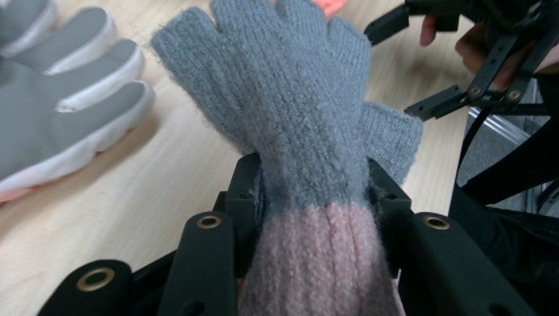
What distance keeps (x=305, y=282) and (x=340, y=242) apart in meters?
0.012

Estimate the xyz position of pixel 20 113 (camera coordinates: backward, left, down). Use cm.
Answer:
(-15.6, 14.2, -2.4)

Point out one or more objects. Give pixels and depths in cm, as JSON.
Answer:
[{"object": "pink cuff", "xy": [317, 263], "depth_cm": 6.6}, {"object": "grey knitted fingerless glove", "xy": [297, 99], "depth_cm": 8.8}, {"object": "grey palm", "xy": [58, 111], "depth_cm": 16.8}]

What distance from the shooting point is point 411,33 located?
32.9cm

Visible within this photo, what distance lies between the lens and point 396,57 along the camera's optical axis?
1.005ft

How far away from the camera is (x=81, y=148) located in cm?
16.8

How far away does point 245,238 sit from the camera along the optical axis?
7.8cm

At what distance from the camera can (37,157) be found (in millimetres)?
156

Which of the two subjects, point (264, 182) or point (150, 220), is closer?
point (264, 182)

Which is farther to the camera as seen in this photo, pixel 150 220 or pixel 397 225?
pixel 150 220

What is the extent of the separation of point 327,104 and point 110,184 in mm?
162

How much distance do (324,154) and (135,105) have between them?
0.150 m

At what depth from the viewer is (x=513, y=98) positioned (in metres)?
0.190

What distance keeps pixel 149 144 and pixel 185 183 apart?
0.038 m

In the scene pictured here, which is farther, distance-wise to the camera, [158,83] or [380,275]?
[158,83]

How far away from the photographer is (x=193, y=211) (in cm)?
19.3

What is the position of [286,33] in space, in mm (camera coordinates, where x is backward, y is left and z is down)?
(-107, -3, -47)

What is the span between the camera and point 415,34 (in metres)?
0.330
